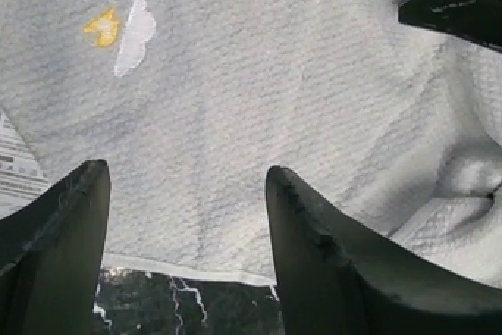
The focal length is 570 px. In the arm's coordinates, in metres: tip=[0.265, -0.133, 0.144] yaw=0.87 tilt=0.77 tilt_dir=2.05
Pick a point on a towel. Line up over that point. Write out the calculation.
Towel: pixel (184, 15)
Where the gripper would land: (90, 100)
Offset right in the picture ~ 0.046 m
Offset up in the picture ~ 0.040 m
Picture right, in the arm's axes = (cos(yaw), sin(yaw)) = (cos(0.87), sin(0.87)) = (0.645, 0.764)
Picture up, in the arm's axes = (-sin(yaw), cos(yaw)) = (-0.764, 0.645)
Move = offset right * picture right + offset up * picture up = 0.046 * (0.645, 0.764) + 0.040 * (-0.764, 0.645) = (-0.001, 0.061) m
New position = tip + move = (0.265, -0.133) + (-0.001, 0.061) = (0.264, -0.072) m
Distance to move = sqrt((-0.001)**2 + 0.061**2) = 0.061 m
Lined up already (within 0.02 m)? 0.061 >= 0.02, so no
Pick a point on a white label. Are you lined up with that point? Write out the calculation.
White label: pixel (18, 179)
Where the gripper would land: (90, 100)
Offset right in the picture ~ -0.034 m
Offset up in the picture ~ -0.037 m
Picture right, in the arm's axes = (cos(yaw), sin(yaw)) = (cos(0.87), sin(0.87)) = (0.645, 0.764)
Picture up, in the arm's axes = (-sin(yaw), cos(yaw)) = (-0.764, 0.645)
Move = offset right * picture right + offset up * picture up = -0.034 * (0.645, 0.764) + (-0.037) * (-0.764, 0.645) = (0.006, -0.050) m
New position = tip + move = (0.265, -0.133) + (0.006, -0.050) = (0.271, -0.183) m
Distance to move = sqrt(0.006**2 + (-0.050)**2) = 0.050 m
Lined up (within 0.02 m)? 0.050 >= 0.02, so no
